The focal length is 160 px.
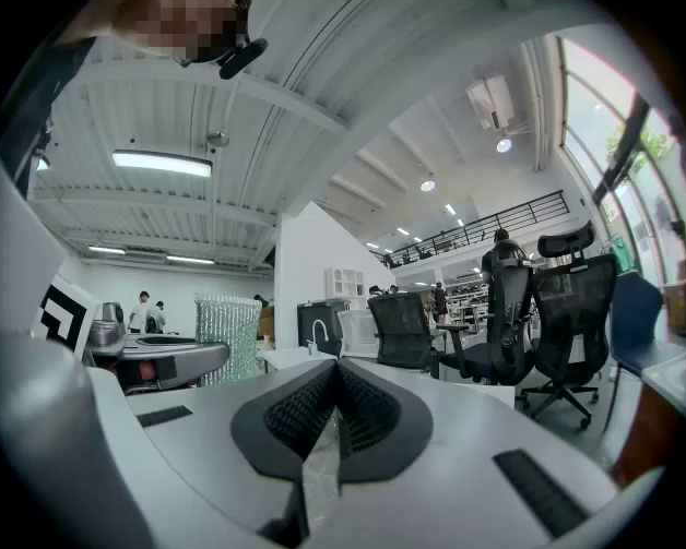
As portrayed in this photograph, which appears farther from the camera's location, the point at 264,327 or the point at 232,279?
the point at 232,279

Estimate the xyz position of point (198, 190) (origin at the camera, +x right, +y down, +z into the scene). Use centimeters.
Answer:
(-213.8, -126.7, 179.5)

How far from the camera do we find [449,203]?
17.006ft

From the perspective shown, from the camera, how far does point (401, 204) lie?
6232mm

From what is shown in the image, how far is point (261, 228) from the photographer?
3082 mm

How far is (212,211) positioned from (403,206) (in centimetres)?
631.7

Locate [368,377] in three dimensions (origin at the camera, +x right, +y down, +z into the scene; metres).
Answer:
(0.014, 0.054, 0.077)

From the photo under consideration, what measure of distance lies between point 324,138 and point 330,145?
0.148 metres

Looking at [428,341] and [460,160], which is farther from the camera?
[460,160]

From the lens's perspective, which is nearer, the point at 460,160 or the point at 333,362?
the point at 333,362

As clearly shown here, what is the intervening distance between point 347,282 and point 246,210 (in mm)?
2554

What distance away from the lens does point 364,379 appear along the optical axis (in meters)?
0.076

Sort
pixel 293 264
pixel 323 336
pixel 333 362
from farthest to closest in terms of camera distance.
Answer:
1. pixel 293 264
2. pixel 323 336
3. pixel 333 362

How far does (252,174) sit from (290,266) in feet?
4.540

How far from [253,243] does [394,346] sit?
3766 mm

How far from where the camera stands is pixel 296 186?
1.969 metres

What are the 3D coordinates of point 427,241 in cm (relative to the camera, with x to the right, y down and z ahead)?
(354.9, -138.0, 640.9)

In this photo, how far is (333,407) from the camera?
9.5cm

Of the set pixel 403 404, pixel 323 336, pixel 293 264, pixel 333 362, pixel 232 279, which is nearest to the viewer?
pixel 403 404

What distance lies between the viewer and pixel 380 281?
16.154 ft

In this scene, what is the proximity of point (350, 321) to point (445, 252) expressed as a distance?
5.840 meters

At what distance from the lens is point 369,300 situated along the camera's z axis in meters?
1.374

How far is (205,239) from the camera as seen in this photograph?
309.1cm
